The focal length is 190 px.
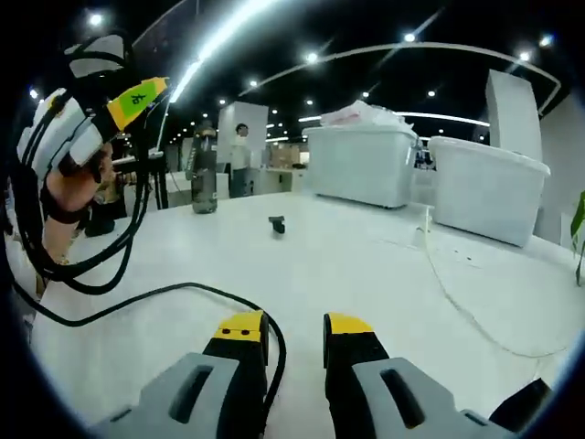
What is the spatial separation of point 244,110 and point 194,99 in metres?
1.453

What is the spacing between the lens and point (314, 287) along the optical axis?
200 mm

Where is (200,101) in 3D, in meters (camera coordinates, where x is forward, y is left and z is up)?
(3.956, 2.691, 3.164)

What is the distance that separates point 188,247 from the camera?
0.890 ft

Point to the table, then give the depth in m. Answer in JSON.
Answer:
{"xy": [366, 265], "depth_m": 0.248}

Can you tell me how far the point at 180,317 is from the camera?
0.435 ft

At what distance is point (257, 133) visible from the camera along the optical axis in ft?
15.664

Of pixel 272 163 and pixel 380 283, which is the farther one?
pixel 272 163

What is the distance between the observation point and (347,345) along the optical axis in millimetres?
68

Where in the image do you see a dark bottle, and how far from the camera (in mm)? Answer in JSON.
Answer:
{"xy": [204, 169], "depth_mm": 430}

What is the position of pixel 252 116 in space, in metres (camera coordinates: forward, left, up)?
(4.607, 1.314, 2.812)

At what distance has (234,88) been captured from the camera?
3621 mm

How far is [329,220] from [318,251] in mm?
180

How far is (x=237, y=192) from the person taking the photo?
4075 mm

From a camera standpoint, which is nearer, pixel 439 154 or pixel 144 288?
pixel 144 288

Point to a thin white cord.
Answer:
(451, 299)

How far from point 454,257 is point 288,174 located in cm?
368.6

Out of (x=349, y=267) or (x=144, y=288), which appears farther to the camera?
(x=349, y=267)

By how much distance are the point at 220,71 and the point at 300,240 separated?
4.275 m

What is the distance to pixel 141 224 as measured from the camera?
1.165ft
